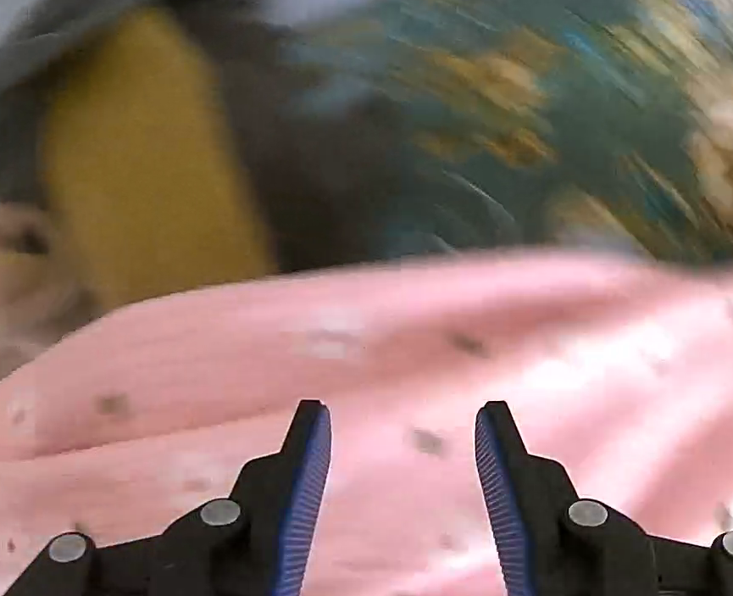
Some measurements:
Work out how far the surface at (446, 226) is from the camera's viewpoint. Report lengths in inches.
around 14.1 inches
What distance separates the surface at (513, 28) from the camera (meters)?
around 0.360 meters
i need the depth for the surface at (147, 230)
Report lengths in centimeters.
around 28.2 centimeters
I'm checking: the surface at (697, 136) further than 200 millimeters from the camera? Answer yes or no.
yes
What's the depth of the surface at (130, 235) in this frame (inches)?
around 11.1 inches
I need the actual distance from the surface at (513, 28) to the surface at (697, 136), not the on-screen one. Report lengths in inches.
around 6.5 inches
